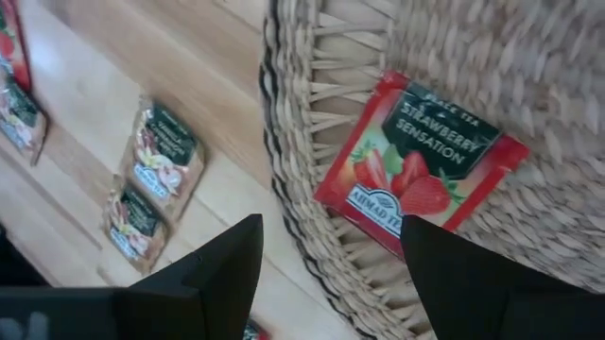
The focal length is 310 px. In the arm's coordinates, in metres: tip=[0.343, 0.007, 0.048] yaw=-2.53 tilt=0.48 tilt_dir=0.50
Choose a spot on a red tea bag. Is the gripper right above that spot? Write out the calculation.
Red tea bag: at (422, 162)
Where the gripper would land: (371, 182)
Error right in the image ≈ 0.021 m
Error up in the image ≈ 0.013 m
Image right, in the arm's axes = (cos(yaw), sin(yaw)) = (cos(-2.53), sin(-2.53)) = (-0.819, -0.574)
Image up, in the arm's axes = (-sin(yaw), cos(yaw)) = (0.574, -0.819)
Move = error right · image right + error up · image up = 0.021 · (-0.819, -0.574) + 0.013 · (0.574, -0.819) = (-0.010, -0.023) m
Target = tip + move = (0.343, 0.007) + (-0.010, -0.023) = (0.333, -0.016) m
Distance to move = √((-0.010)² + (-0.023)²) = 0.025 m
Lined up (within 0.02 m)? 0.025 ≥ 0.02, so no
